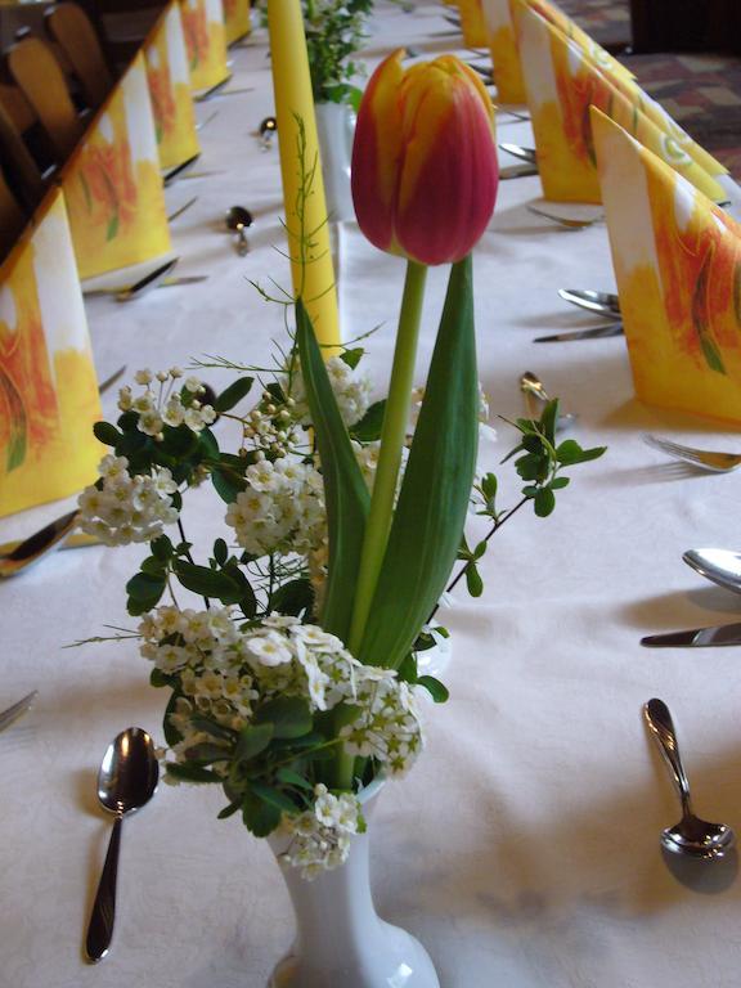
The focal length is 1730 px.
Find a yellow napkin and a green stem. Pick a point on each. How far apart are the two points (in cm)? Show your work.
Yellow napkin: pixel (116, 184), depth: about 125.5 cm
Green stem: pixel (385, 481), depth: about 59.1 cm
Offset across the image: about 29.1 cm
Depth offset = 125.5 - 59.1 = 66.4 cm
Distance = sqrt(offset across the image^2 + depth offset^2) = sqrt(29.1^2 + 66.4^2) = 72.5 cm
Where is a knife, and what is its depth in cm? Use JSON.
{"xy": [583, 333], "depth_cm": 108.2}
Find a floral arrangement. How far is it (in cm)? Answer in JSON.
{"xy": [324, 503], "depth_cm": 61.7}
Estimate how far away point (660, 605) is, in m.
0.819
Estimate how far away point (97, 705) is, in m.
0.799
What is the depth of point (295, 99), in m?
0.728
